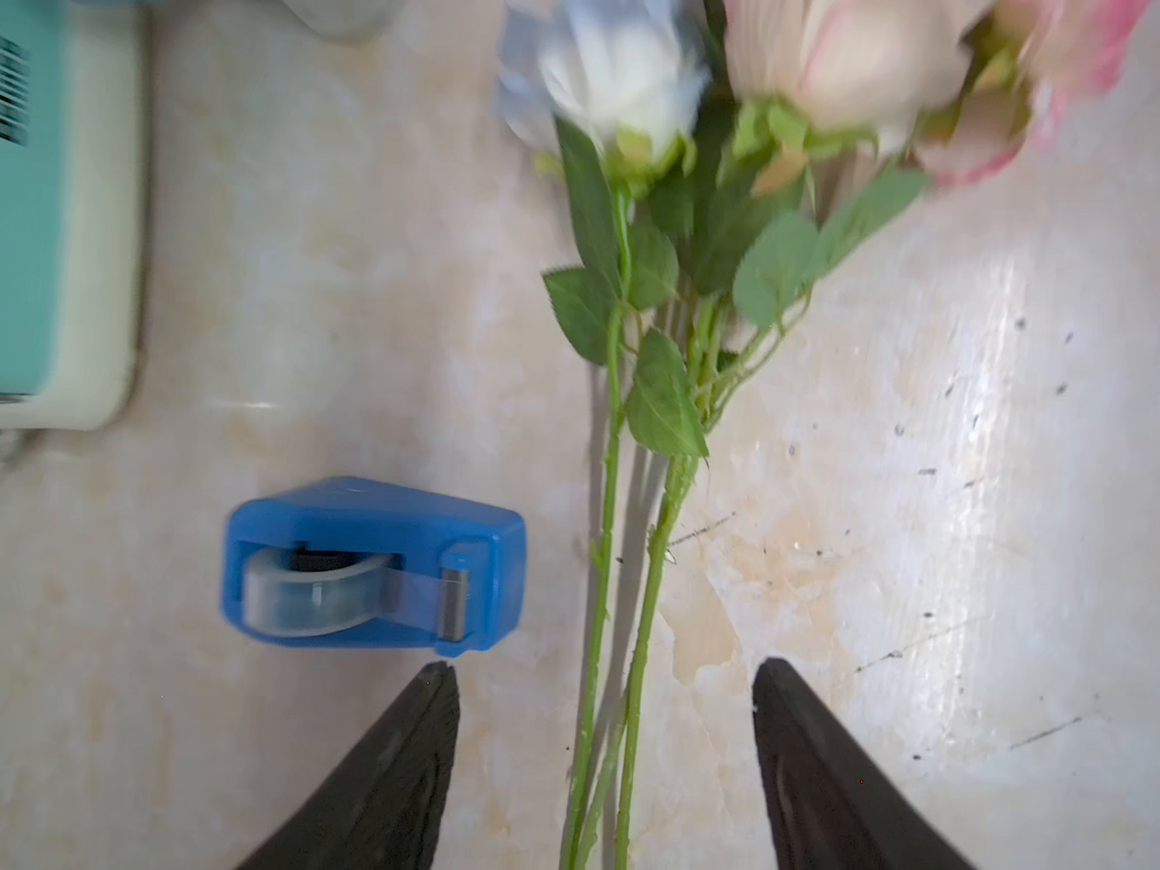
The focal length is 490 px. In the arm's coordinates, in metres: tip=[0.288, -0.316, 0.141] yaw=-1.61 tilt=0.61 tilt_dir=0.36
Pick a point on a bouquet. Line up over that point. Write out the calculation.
Bouquet: at (739, 134)
Where the gripper would land: (670, 570)
Gap right in the image ≈ 0.032 m
Gap up in the image ≈ 0.140 m
Image right, in the arm's axes = (cos(yaw), sin(yaw)) = (cos(-1.61), sin(-1.61)) = (-0.039, -0.999)
Image up, in the arm's axes = (-sin(yaw), cos(yaw)) = (0.999, -0.039)
Move = gap right · image right + gap up · image up = 0.032 · (-0.039, -0.999) + 0.140 · (0.999, -0.039) = (0.139, -0.037) m
Goal = tip + move = (0.288, -0.316) + (0.139, -0.037) = (0.427, -0.353) m
Distance to move = √(0.139² + (-0.037)²) = 0.144 m
Lined up before the move (within 0.02 m)? 0.144 ≥ 0.02, so no
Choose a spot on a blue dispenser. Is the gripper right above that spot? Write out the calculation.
Blue dispenser: at (357, 563)
Where the gripper would land: (670, 570)
Gap right in the image ≈ -0.115 m
Gap up in the image ≈ 0.006 m
Image right, in the arm's axes = (cos(yaw), sin(yaw)) = (cos(-1.61), sin(-1.61)) = (-0.039, -0.999)
Image up, in the arm's axes = (-sin(yaw), cos(yaw)) = (0.999, -0.039)
Move = gap right · image right + gap up · image up = -0.115 · (-0.039, -0.999) + 0.006 · (0.999, -0.039) = (0.010, 0.115) m
Goal = tip + move = (0.288, -0.316) + (0.010, 0.115) = (0.298, -0.201) m
Distance to move = √(0.010² + 0.115²) = 0.115 m
Lined up (within 0.02 m)? 0.115 ≥ 0.02, so no
